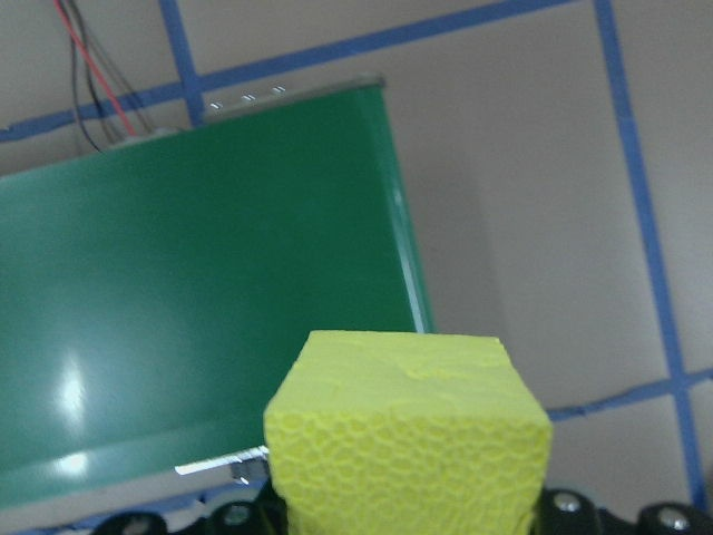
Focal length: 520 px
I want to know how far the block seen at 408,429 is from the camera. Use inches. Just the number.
4.4
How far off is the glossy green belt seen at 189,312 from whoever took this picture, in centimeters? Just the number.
23.6
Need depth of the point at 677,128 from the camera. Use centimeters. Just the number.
30.1
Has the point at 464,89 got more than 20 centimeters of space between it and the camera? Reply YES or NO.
YES.
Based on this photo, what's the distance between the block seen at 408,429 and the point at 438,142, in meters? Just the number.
0.219
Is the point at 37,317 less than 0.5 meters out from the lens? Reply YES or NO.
YES.
